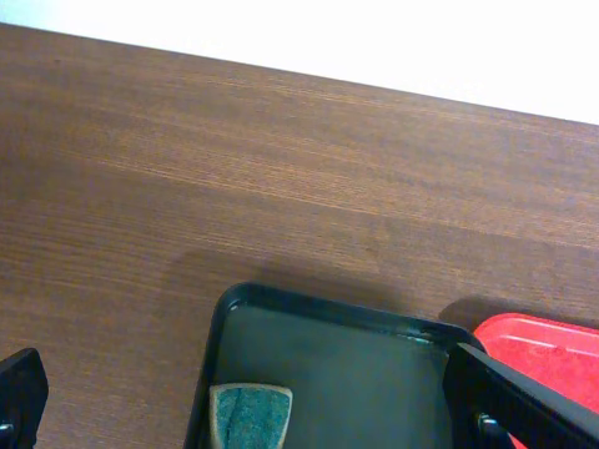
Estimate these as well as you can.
1. In terms of the image's left and right, which way does the black tray @ <347, 376> go to reach the sponge?
Left
2. Gripper should avoid the black tray @ <347, 376>. Up or down in the image?
Up
3. which vertical way in the frame should the gripper move to line up with the sponge?
Down
